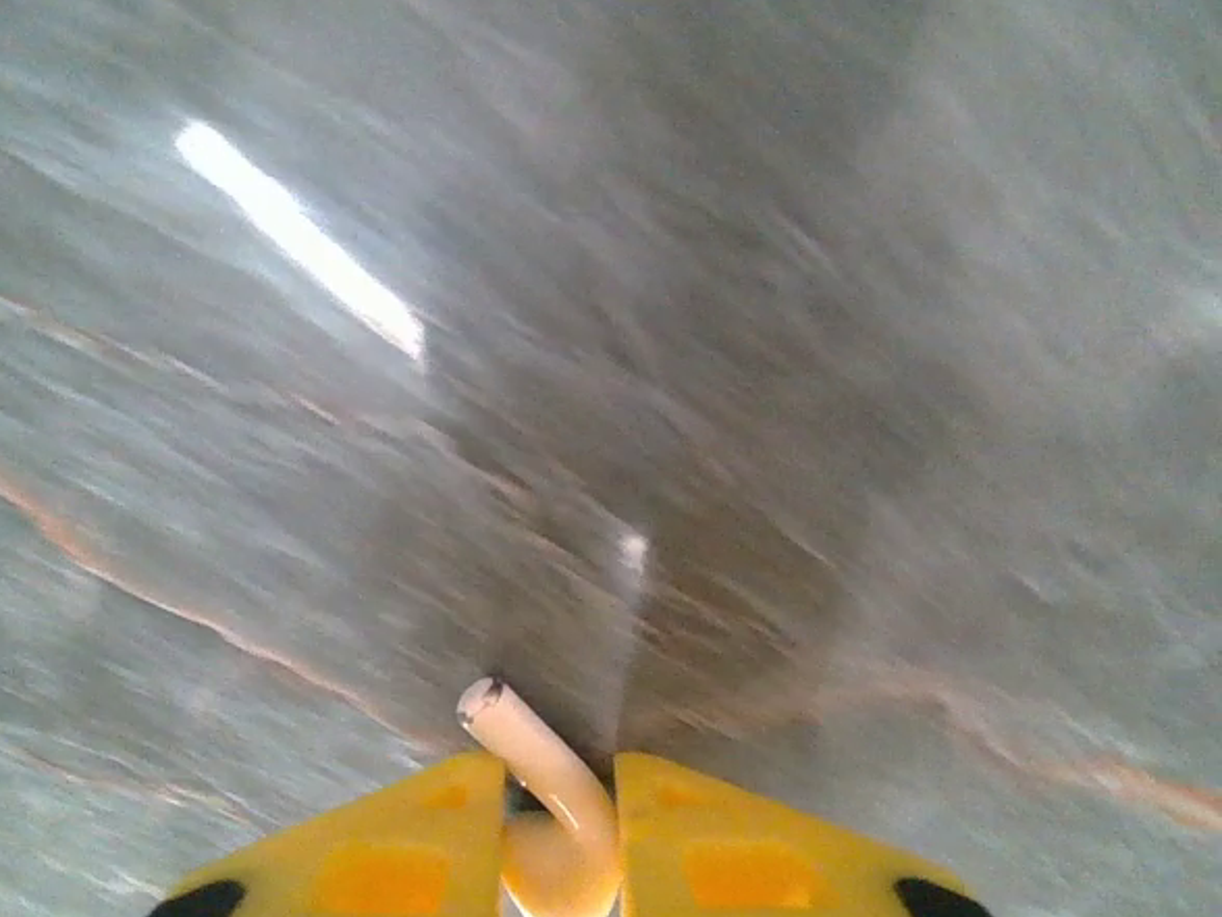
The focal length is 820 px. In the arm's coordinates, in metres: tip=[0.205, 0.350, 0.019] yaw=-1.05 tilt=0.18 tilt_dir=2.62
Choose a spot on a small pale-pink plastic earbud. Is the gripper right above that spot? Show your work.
Small pale-pink plastic earbud: at (558, 836)
Where the gripper would land: (568, 791)
Error right in the picture: about 0.000 m
Error up in the picture: about -0.001 m
Picture right, in the arm's axes = (cos(yaw), sin(yaw)) = (cos(-1.05), sin(-1.05)) = (0.498, -0.867)
Picture up, in the arm's axes = (-sin(yaw), cos(yaw)) = (0.867, 0.498)
Move = error right * picture right + error up * picture up = 0.000 * (0.498, -0.867) + (-0.001) * (0.867, 0.498) = (-0.001, 0.000) m
Target = tip + move = (0.205, 0.350) + (-0.001, 0.000) = (0.204, 0.350) m
Length of the move = sqrt((-0.001)^2 + 0.000^2) = 0.001 m
Lined up (within 0.02 m)? 0.001 < 0.02, so yes
